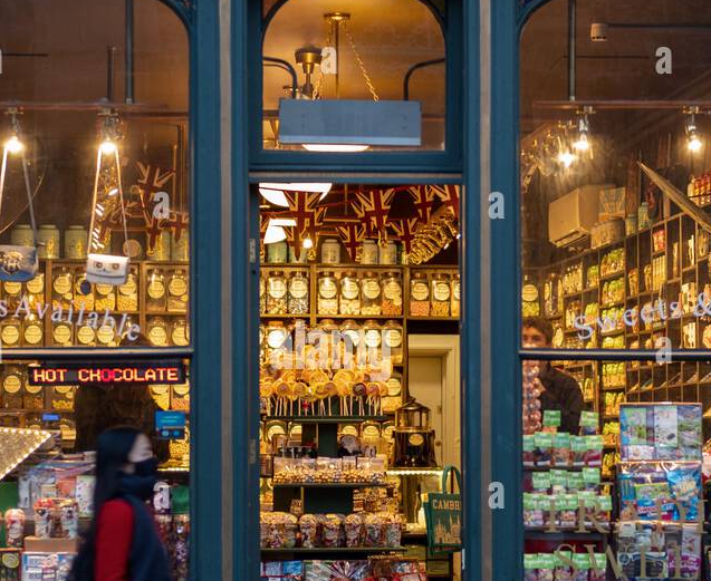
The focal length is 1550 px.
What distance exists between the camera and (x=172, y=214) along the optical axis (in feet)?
27.9

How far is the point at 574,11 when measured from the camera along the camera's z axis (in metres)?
8.68

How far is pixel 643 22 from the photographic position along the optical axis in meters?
8.75

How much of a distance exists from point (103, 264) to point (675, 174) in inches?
128

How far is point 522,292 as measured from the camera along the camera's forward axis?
27.8ft

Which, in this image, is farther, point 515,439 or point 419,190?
point 419,190

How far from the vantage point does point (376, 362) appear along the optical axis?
10.9 m

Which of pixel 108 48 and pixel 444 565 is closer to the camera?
pixel 108 48

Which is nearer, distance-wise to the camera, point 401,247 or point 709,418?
point 709,418

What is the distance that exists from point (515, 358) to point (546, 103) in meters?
1.45

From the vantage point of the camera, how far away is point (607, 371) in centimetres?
860

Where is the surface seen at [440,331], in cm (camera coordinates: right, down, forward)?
(78, 38, 1423)

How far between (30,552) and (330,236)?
4.26 m

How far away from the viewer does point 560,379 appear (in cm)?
851

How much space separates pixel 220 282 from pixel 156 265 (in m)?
0.43

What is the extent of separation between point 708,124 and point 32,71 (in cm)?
377

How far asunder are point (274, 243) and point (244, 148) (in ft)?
10.3

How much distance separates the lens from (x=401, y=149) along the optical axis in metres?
8.76

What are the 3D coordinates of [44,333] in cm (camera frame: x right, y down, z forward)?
(-172, 24, 853)

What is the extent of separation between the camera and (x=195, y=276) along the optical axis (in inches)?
327

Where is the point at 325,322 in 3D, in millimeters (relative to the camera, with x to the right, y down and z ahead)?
(-227, 245, 11715)
